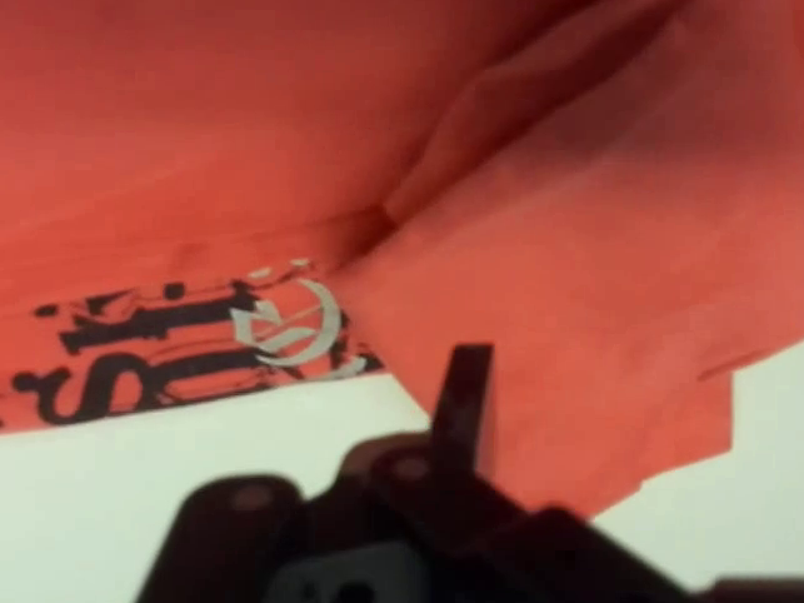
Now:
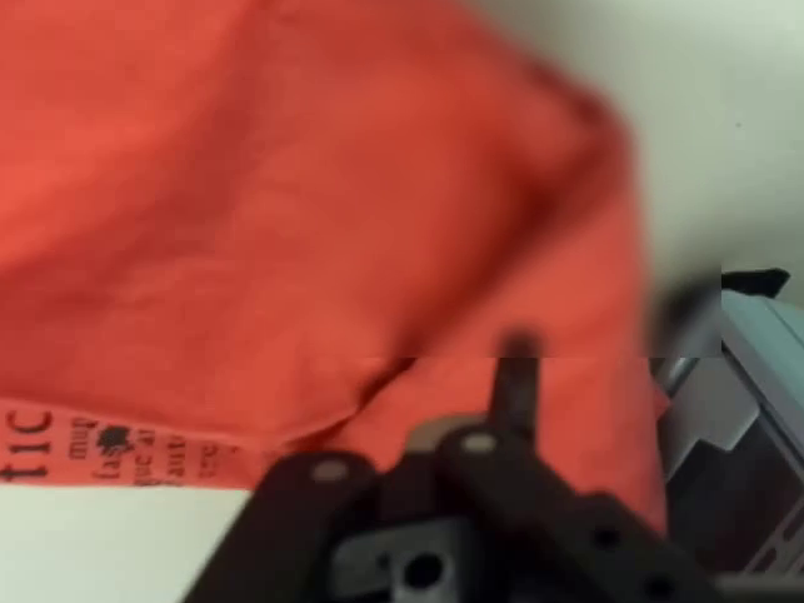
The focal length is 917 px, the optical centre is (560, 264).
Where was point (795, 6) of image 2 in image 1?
out of view
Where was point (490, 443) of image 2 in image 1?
on the gripper
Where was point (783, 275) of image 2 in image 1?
out of view
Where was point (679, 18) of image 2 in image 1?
out of view
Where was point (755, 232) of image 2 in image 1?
out of view
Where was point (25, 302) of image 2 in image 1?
out of view
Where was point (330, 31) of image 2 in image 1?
out of view
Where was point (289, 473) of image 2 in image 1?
on the gripper
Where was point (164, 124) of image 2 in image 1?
out of view
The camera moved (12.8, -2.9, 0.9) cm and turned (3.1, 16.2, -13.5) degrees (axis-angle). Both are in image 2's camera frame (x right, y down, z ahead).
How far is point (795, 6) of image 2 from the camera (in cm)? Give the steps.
In image 1: out of view, so can't triangulate
Estimated depth ≈ 26.2 cm
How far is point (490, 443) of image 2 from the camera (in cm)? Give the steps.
In image 1: it moves with the camera, so can't triangulate
Estimated depth ≈ 12.0 cm
